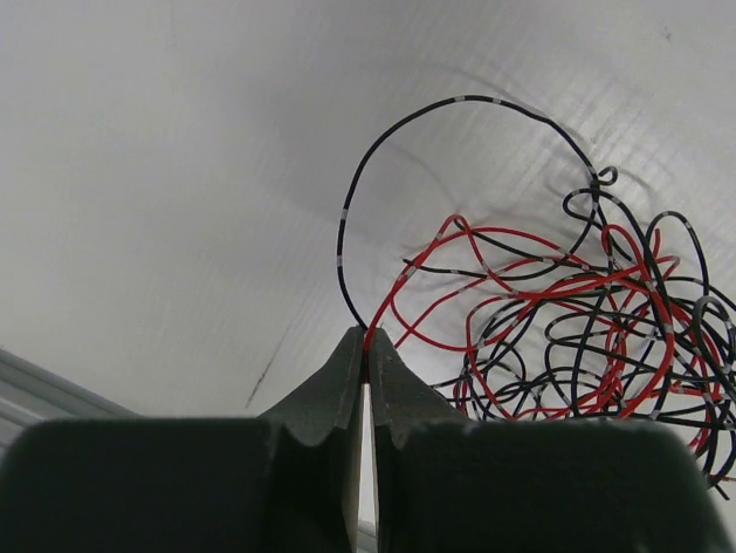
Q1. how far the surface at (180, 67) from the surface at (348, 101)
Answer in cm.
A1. 5.9

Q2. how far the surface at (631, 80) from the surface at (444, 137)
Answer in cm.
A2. 5.8

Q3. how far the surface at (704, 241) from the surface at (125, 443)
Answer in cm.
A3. 18.6

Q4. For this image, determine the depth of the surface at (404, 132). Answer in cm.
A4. 15.5

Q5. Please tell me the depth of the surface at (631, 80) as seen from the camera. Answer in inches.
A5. 5.4

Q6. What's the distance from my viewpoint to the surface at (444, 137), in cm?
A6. 15.3

